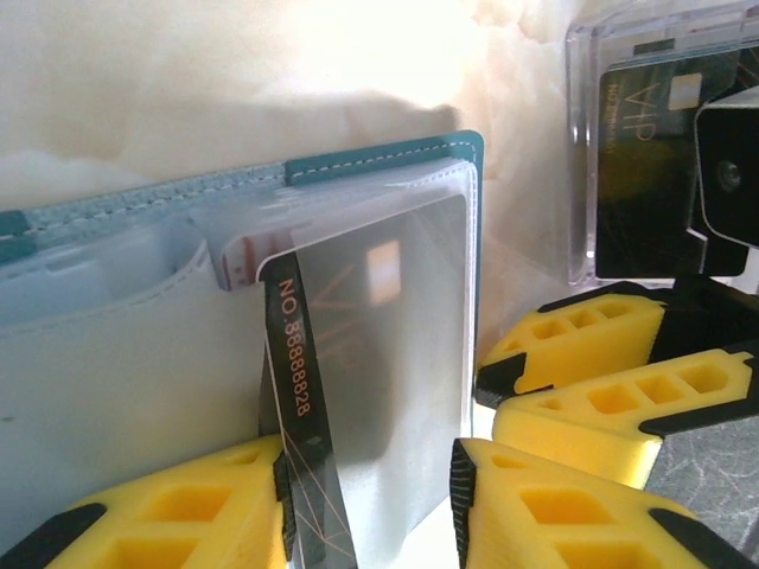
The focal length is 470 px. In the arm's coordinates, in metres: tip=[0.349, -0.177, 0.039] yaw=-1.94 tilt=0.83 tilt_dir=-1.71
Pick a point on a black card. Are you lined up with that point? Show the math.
Black card: pixel (640, 155)
Where the gripper would land if it went straight down: (358, 448)
Offset right in the picture ≈ 0.136 m
Offset up in the picture ≈ 0.058 m
Picture right, in the arm's axes = (cos(yaw), sin(yaw)) = (cos(-1.94), sin(-1.94)) = (-0.361, -0.933)
Picture up, in the arm's axes = (-sin(yaw), cos(yaw)) = (0.933, -0.361)
Move = offset right * picture right + offset up * picture up = 0.136 * (-0.361, -0.933) + 0.058 * (0.933, -0.361) = (0.005, -0.148) m
Target = tip + move = (0.349, -0.177) + (0.005, -0.148) = (0.354, -0.325) m
Distance to move = sqrt(0.005^2 + (-0.148)^2) = 0.148 m
Lined up (within 0.02 m)? 0.148 >= 0.02, so no
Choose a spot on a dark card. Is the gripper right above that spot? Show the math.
Dark card: pixel (303, 392)
Where the gripper would land if it went straight down: (358, 448)
Offset right in the picture ≈ -0.015 m
Offset up in the picture ≈ 0.019 m
Picture right, in the arm's axes = (cos(yaw), sin(yaw)) = (cos(-1.94), sin(-1.94)) = (-0.361, -0.933)
Picture up, in the arm's axes = (-sin(yaw), cos(yaw)) = (0.933, -0.361)
Move = offset right * picture right + offset up * picture up = -0.015 * (-0.361, -0.933) + 0.019 * (0.933, -0.361) = (0.023, 0.007) m
Target = tip + move = (0.349, -0.177) + (0.023, 0.007) = (0.372, -0.170) m
Distance to move = sqrt(0.023^2 + 0.007^2) = 0.024 m
Lined up (within 0.02 m)? 0.024 >= 0.02, so no
